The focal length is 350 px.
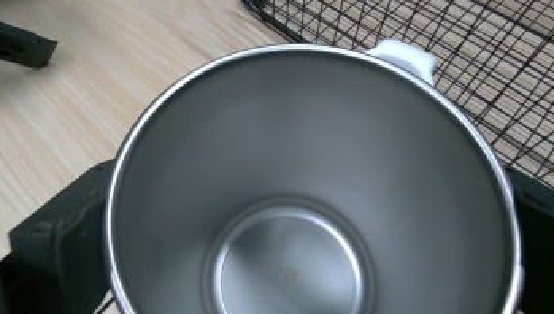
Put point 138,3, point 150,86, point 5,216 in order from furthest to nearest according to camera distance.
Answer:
point 138,3
point 150,86
point 5,216

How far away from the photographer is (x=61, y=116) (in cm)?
21.4

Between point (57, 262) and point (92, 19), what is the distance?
0.26 m

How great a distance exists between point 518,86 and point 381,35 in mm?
92

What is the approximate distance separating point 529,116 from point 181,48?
229 millimetres

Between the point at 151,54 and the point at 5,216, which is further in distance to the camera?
the point at 151,54

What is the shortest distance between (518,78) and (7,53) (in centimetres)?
32.7

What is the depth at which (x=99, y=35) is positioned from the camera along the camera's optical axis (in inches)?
9.74

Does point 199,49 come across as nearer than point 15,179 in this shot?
No

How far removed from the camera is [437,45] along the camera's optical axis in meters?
0.24

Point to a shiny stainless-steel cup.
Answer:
(311,195)

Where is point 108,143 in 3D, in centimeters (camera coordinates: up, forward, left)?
(0.8, 20.6, 10.2)

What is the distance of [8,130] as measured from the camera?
0.21 meters

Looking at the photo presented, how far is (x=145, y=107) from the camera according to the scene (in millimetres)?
218

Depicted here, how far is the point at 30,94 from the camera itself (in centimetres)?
22.2

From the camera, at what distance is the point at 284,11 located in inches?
10.04

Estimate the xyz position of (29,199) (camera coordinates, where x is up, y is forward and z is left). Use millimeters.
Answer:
(-24, 188, 139)

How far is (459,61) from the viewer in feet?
0.77
